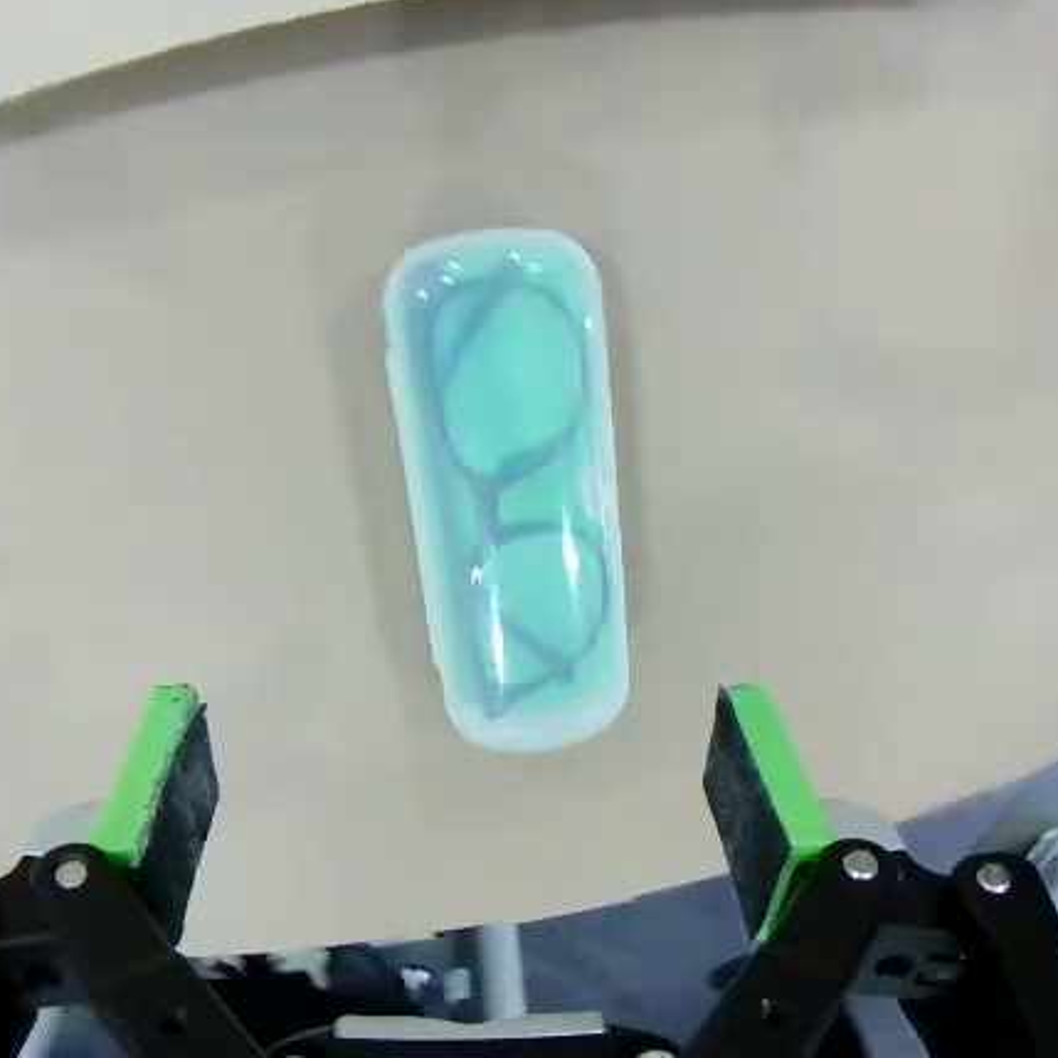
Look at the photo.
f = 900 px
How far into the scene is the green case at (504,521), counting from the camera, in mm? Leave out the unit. 262
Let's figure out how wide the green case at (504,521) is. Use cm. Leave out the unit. 6.2
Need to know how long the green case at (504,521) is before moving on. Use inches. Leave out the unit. 6.5
